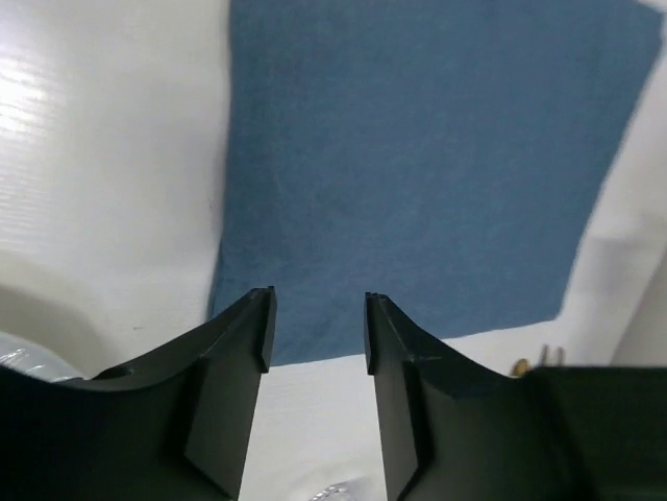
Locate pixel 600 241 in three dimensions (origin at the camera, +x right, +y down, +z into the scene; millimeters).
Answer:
(361, -17, 548)

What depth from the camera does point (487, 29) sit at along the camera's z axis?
312mm

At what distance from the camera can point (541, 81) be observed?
1.195ft

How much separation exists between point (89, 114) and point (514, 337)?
51.1 centimetres

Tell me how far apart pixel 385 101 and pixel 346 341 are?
0.202 metres

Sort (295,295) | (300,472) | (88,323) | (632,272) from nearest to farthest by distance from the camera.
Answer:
(88,323)
(295,295)
(300,472)
(632,272)

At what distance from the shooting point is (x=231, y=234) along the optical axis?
10.77 inches

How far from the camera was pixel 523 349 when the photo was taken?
1.801ft

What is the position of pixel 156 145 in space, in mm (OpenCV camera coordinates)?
(-102, -63, 236)

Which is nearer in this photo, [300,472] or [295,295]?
[295,295]

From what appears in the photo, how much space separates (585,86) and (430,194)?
21.1 cm

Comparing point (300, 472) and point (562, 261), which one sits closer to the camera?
point (300, 472)

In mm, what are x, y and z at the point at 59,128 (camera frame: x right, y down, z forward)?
(-142, -65, 210)

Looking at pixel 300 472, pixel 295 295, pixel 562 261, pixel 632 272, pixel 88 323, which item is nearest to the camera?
pixel 88 323

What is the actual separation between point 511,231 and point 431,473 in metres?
0.401

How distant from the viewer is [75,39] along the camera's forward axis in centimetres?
20.0

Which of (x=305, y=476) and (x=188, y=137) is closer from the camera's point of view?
(x=188, y=137)

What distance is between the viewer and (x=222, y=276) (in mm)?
282

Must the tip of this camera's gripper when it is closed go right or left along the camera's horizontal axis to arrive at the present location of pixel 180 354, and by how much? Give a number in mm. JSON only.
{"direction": "left", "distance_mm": 27}

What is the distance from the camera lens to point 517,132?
0.369 metres

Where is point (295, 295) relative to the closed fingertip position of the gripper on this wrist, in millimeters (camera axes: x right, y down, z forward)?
(-23, 15, 168)

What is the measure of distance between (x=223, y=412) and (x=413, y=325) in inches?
2.09

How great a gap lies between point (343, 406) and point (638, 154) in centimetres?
47.9

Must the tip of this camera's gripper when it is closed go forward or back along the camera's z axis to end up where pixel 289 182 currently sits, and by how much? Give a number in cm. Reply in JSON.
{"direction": "forward", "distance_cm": 12.9}

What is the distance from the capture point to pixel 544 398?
33mm

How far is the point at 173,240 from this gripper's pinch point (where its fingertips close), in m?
0.150

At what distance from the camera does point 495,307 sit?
0.470 meters
